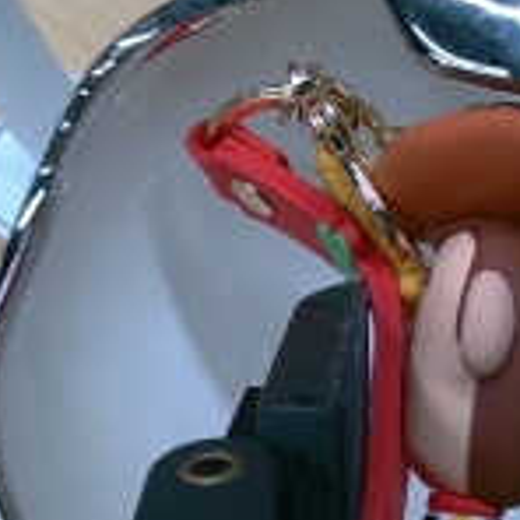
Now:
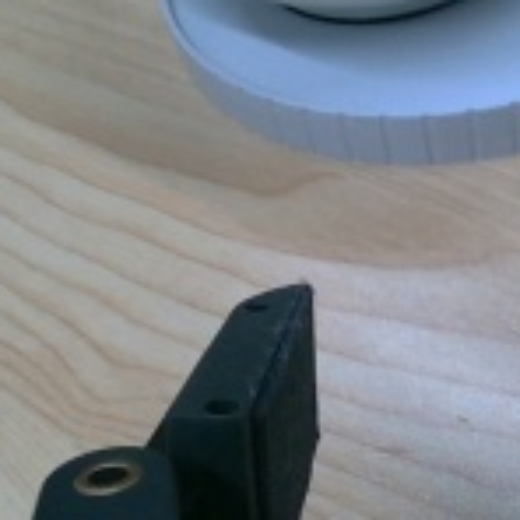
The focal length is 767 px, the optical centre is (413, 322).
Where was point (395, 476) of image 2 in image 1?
out of view
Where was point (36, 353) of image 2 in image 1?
out of view
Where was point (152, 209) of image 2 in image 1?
out of view
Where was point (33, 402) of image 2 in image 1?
out of view
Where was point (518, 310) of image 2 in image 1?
out of view
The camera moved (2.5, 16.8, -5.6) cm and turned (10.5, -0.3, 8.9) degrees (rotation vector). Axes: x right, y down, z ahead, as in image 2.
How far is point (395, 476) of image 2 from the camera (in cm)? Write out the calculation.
In image 1: out of view, so can't triangulate
Depth by eye ~ 14.2 cm
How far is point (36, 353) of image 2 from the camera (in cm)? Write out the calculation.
In image 1: out of view, so can't triangulate
Depth by eye ~ 17.0 cm
